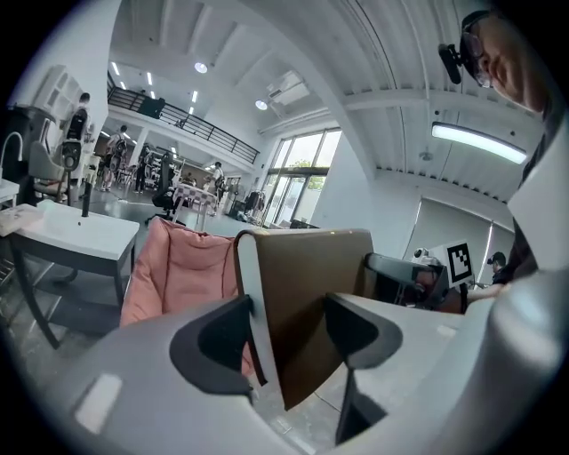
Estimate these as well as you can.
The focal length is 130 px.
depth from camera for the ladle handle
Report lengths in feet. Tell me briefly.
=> I don't see any ladle handle in this image.
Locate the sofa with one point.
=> (173,271)
